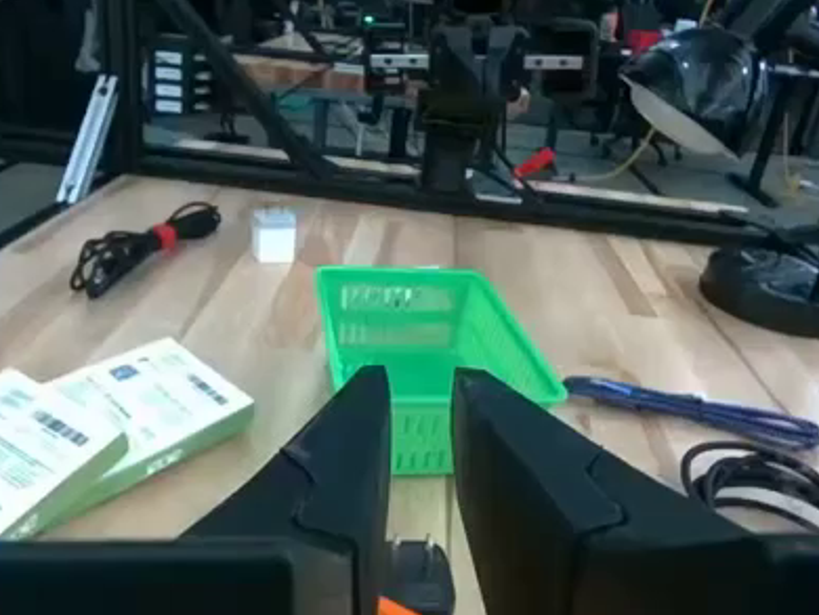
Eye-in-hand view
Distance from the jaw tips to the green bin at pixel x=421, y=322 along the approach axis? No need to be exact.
32 cm
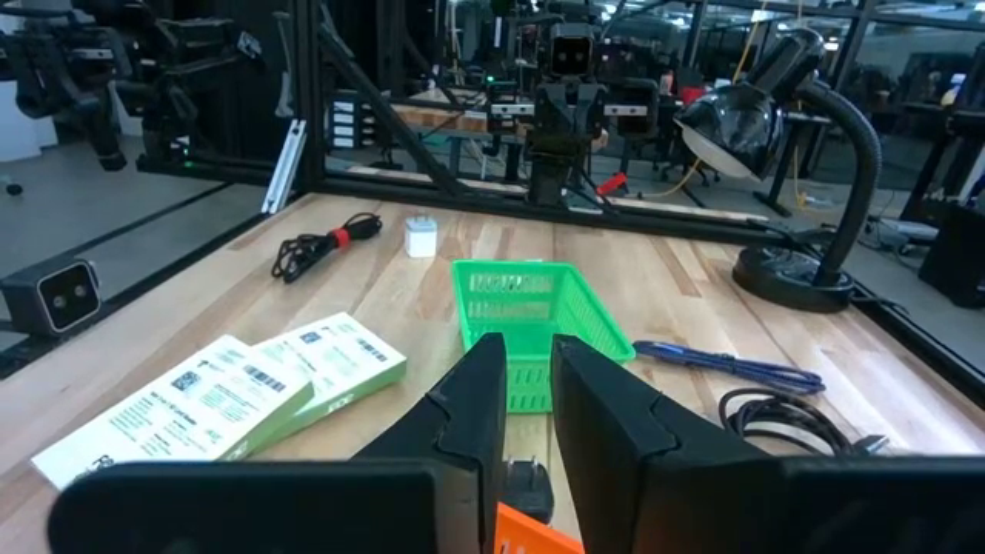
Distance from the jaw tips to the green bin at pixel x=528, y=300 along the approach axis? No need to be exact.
32 cm
